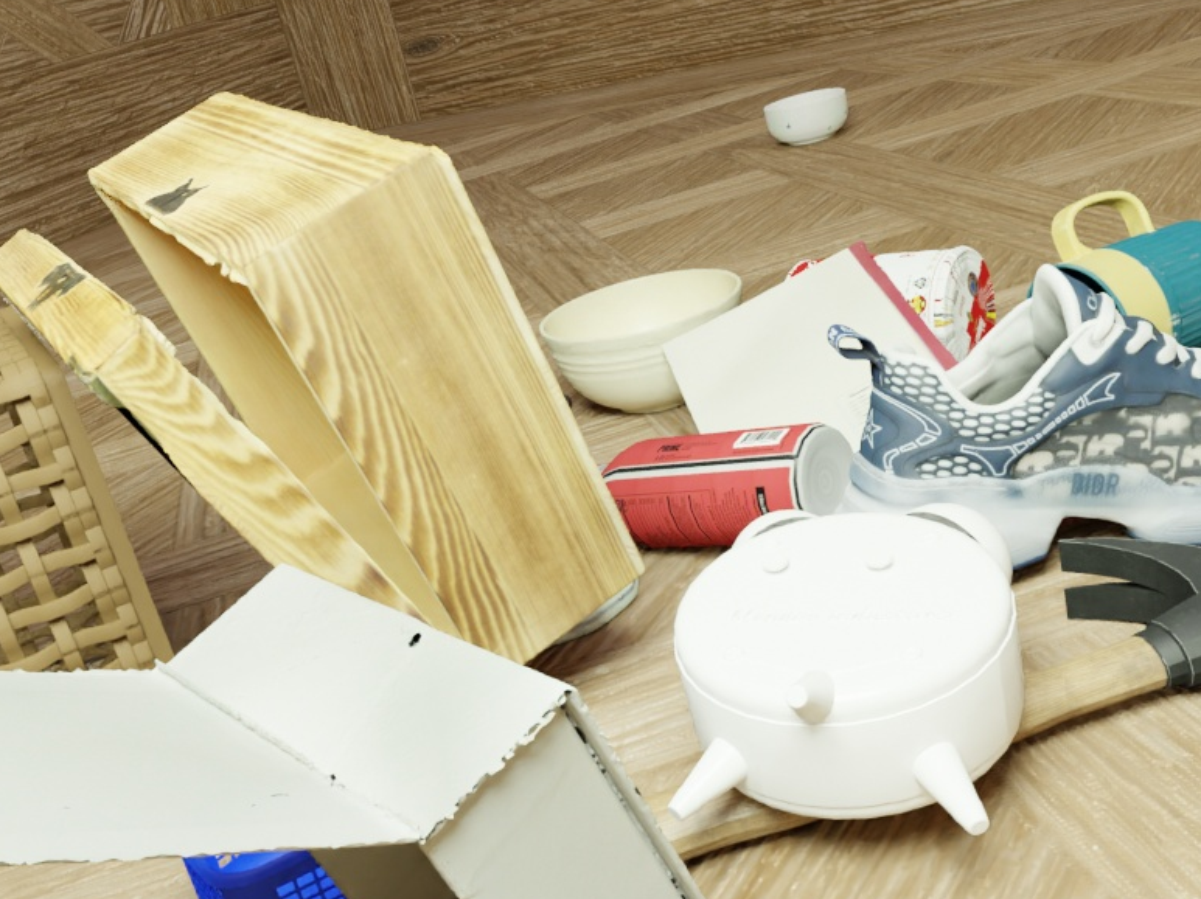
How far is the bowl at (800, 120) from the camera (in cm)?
182.9
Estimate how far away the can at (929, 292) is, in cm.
95.6
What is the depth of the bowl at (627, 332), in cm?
104.9
